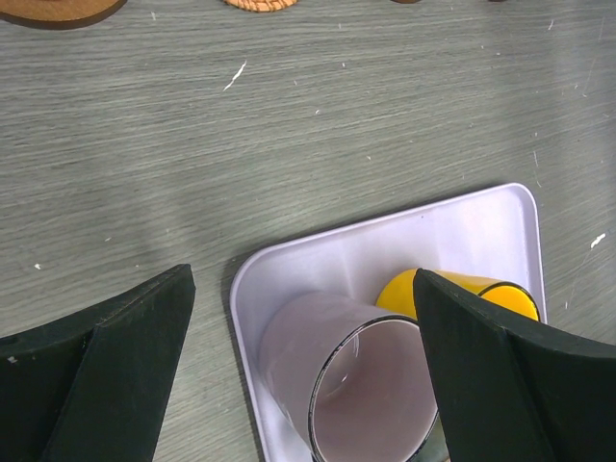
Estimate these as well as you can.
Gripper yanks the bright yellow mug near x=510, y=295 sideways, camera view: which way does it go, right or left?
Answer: Left.
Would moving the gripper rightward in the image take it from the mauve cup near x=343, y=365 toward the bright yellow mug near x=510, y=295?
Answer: Yes.
